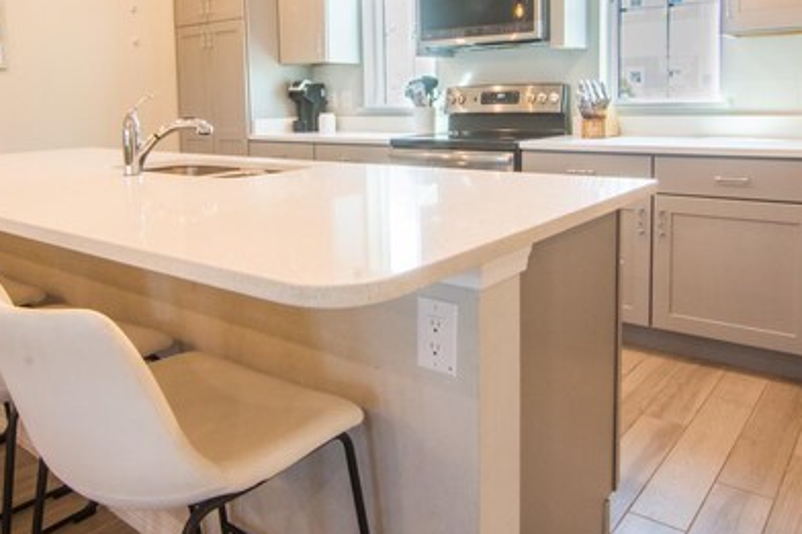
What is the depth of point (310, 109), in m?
4.801
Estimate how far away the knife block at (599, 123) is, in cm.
349.4
